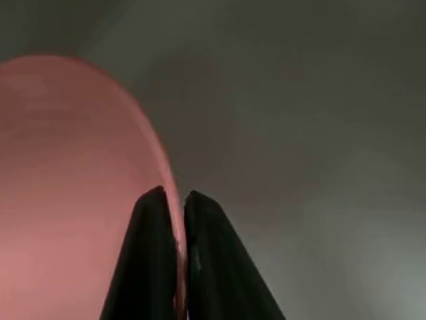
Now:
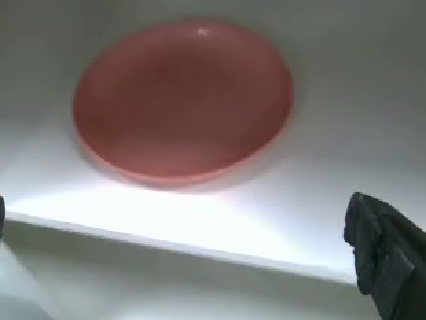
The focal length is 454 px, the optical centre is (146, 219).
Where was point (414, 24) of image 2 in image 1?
[420, 18]
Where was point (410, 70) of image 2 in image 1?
[421, 81]
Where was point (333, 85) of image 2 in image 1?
[319, 114]
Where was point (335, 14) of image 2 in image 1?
[316, 19]
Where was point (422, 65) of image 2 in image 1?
out of view
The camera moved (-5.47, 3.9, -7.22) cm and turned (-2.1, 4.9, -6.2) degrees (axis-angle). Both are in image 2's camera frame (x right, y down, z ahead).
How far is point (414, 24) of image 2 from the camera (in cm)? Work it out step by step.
Match in image 1: (420, 18)
Lens distortion: small
With the camera's turn undone = (420, 18) rotated by (2.1, -4.9, 6.2) degrees = (393, 36)
Shift in x = 393 - 414 = -21 px
Pixels from centre = 393 - 146 = 247 px
Depth = (focal length × move right - pixels from centre × move ahead) / shift = (454 × (-5.47) - 247 × (-7.22)) / (-21) = (-2483.38 - (-1783.34)) / (-21) = -700.04 / (-21) = 33.3 cm
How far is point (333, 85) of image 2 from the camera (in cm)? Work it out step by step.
Match in image 1: (319, 114)
Lens distortion: small
With the camera's turn undone = (319, 114) rotated by (2.1, -4.9, 6.2) degrees = (288, 117)
Shift in x = 288 - 333 = -45 px
Pixels from centre = 288 - 146 = 142 px
Depth = (focal length × move right - pixels from centre × move ahead) / shift = (454 × (-5.47) - 142 × (-7.22)) / (-45) = (-2483.38 - (-1025.24)) / (-45) = -1458.14 / (-45) = 32.4 cm
